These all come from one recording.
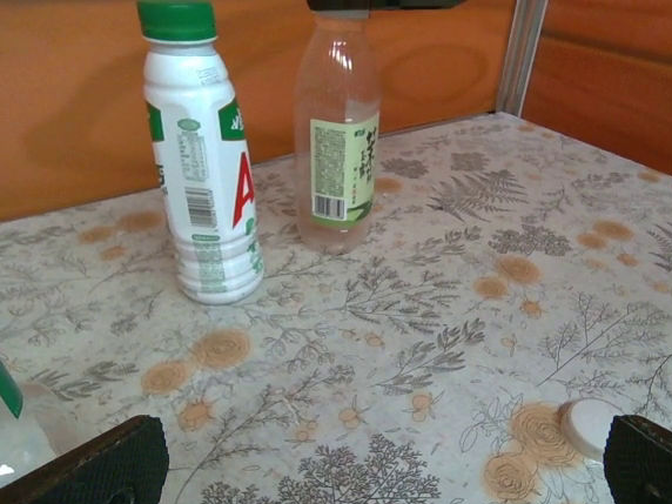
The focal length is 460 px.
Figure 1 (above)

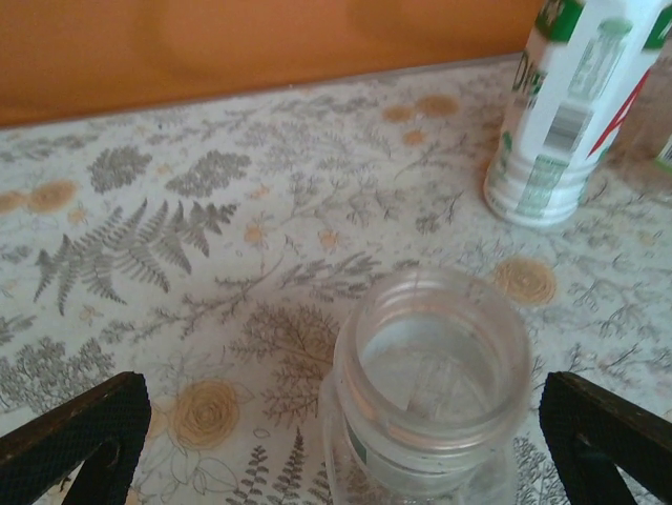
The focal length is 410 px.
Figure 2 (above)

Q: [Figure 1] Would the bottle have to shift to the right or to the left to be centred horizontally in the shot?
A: right
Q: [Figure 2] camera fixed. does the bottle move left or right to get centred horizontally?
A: left
